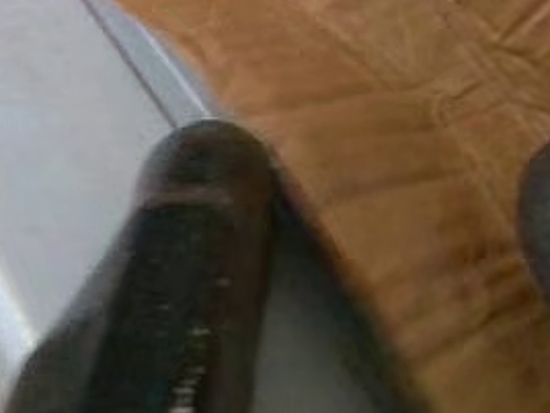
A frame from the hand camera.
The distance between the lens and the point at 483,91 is 5 in.
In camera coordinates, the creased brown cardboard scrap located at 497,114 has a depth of 5 in.
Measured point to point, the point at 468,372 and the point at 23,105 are 3 in apart.
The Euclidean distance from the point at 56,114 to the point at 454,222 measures 2 in.
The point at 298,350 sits 4 in from the camera.
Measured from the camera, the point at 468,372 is 4 in away.
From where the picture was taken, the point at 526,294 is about 4 in away.
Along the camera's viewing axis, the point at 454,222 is 4 in out.
